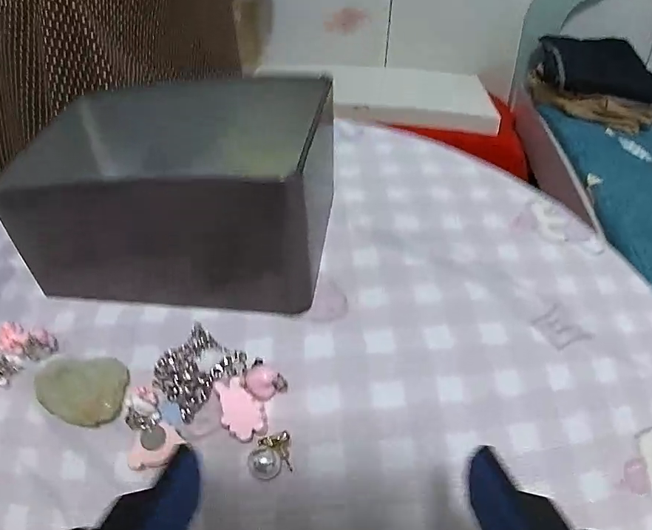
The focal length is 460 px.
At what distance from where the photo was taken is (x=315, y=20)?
1150 mm

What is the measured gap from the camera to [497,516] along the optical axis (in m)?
0.083

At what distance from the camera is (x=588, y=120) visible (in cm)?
94.2

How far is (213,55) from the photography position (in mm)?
811

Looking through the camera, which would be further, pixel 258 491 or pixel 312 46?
pixel 312 46

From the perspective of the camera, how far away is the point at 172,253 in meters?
0.170

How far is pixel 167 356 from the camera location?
175 millimetres

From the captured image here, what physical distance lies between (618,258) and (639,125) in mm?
1063

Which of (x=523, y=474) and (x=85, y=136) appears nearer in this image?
(x=523, y=474)

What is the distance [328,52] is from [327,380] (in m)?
1.242

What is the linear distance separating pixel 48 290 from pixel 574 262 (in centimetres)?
26.7

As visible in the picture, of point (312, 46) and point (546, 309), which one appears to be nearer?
point (546, 309)

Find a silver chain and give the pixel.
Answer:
(193,375)

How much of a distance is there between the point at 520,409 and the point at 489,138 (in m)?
0.971

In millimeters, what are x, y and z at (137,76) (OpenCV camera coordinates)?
(-278, -291, 604)

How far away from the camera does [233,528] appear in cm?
12.6

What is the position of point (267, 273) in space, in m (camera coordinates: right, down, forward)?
(-0.022, 0.003, 0.172)

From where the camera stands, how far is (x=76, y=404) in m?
0.151

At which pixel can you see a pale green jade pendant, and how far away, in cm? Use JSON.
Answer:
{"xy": [81, 396], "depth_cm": 15.3}

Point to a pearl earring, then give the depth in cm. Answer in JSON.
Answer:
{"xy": [265, 461], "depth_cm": 14.4}
